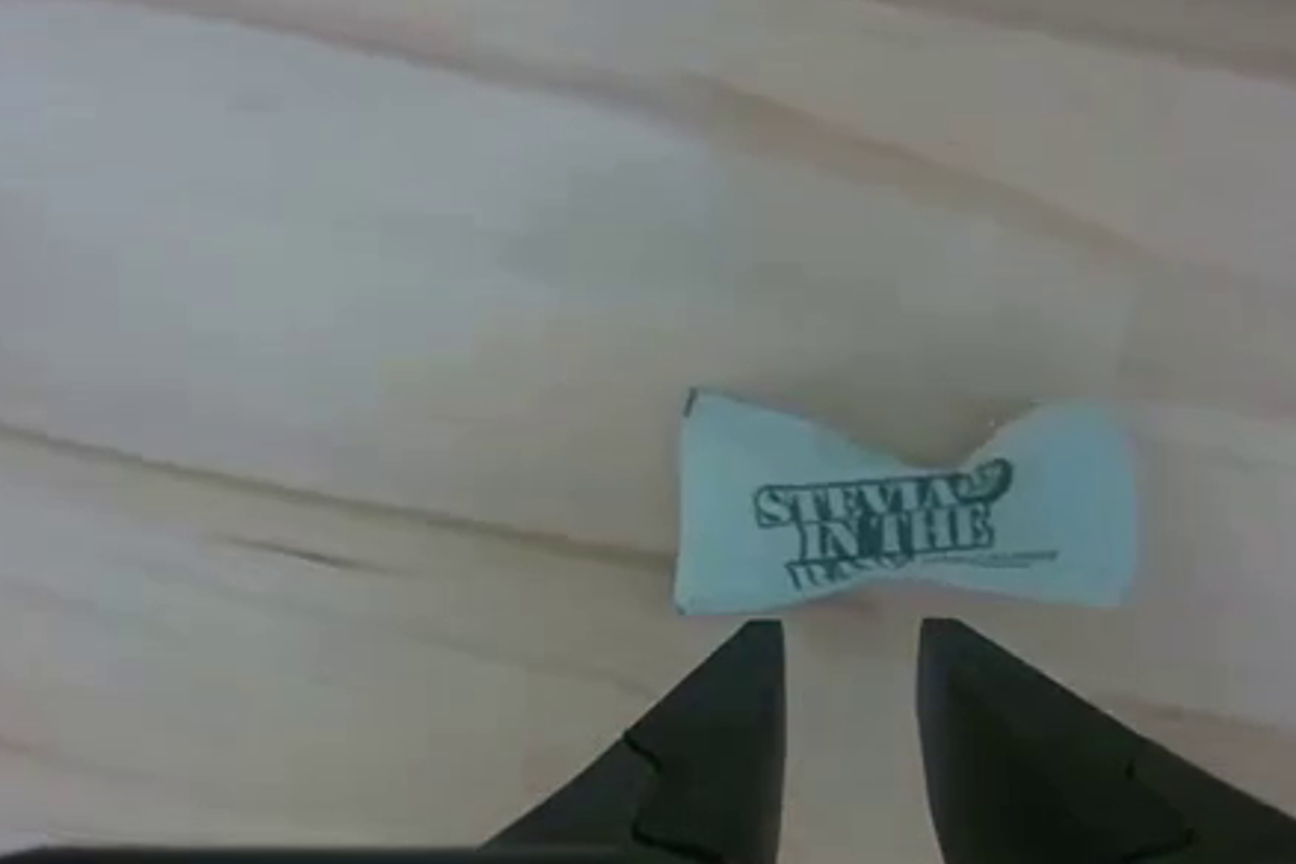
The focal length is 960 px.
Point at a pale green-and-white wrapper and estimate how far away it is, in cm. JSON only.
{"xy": [812, 519], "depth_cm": 13.1}
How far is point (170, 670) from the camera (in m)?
0.142
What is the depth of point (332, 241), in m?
0.130
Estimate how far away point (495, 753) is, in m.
0.144
